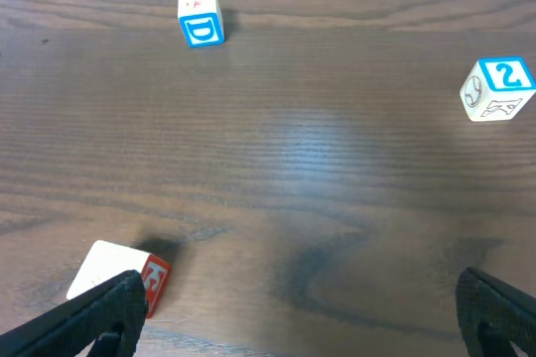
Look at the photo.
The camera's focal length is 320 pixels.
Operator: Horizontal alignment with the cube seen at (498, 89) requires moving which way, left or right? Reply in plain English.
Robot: Pretty sure it's right.
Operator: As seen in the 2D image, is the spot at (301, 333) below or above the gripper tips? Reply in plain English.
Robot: In the 2D image, the spot at (301, 333) is below the gripper tips.
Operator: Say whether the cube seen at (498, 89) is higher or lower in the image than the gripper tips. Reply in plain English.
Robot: In the image, the cube seen at (498, 89) appears higher than the gripper tips.
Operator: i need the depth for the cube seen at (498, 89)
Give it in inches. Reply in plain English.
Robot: 7.8 inches from the camera.
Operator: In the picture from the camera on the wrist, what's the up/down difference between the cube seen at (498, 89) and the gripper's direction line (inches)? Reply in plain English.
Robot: Target offset 1.5 inches up.
